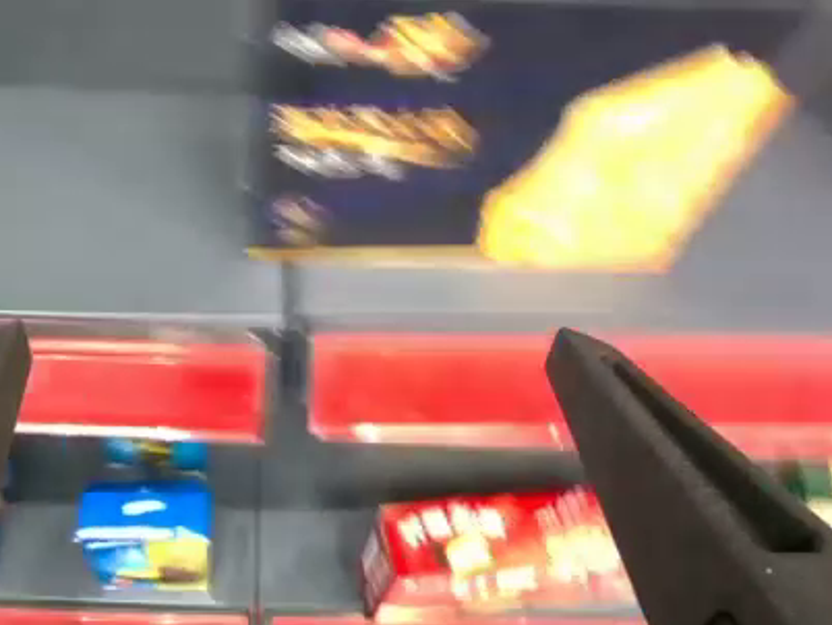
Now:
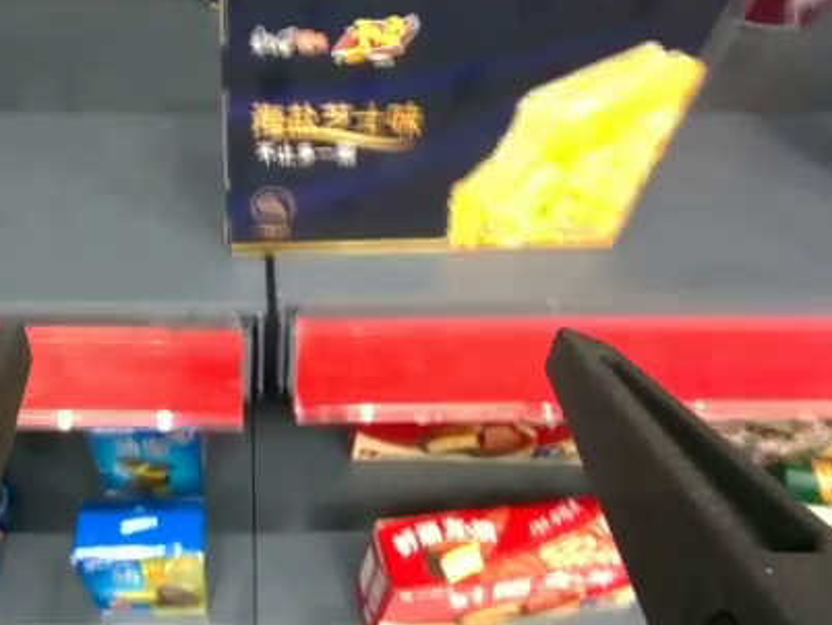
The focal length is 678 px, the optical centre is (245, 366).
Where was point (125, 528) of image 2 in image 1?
[129, 510]
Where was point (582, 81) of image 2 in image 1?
[639, 90]
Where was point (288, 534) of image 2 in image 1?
[293, 511]
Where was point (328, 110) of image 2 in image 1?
[355, 113]
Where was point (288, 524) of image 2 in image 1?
[293, 500]
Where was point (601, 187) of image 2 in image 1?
[647, 199]
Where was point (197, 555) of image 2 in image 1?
[201, 538]
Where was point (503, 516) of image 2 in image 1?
[510, 506]
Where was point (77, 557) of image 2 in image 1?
[81, 537]
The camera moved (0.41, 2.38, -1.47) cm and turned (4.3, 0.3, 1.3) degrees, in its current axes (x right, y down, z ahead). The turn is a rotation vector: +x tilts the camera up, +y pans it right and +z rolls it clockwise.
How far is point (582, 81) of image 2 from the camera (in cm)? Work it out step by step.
In image 1: (639, 90)
Lens distortion: small
Corrected for the turn = (639, 90) rotated by (-4.3, -0.3, -1.3) degrees = (618, 140)
Disparity in y = 140 - 81 = 59 px
Pixels from centre = 140 - 366 = -226 px
Depth = (focal length * move down - pixels from centre * move ahead) / disparity = (678 * 2.38 - (-226) * (-1.47)) / 59 = (1613.64 - 332.22) / 59 = 1281.42 / 59 = 21.7 cm
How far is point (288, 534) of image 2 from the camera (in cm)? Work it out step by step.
In image 1: (293, 511)
Lens distortion: small
Corrected for the turn = (293, 511) rotated by (-4.3, -0.3, -1.3) degrees = (294, 564)
Disparity in y = 564 - 534 = 30 px
Pixels from centre = 564 - 366 = 198 px
Depth = (focal length * move down - pixels from centre * move ahead) / disparity = (678 * 2.38 - 198 * (-1.47)) / 30 = (1613.64 - (-291.06)) / 30 = 1904.7 / 30 = 63.5 cm
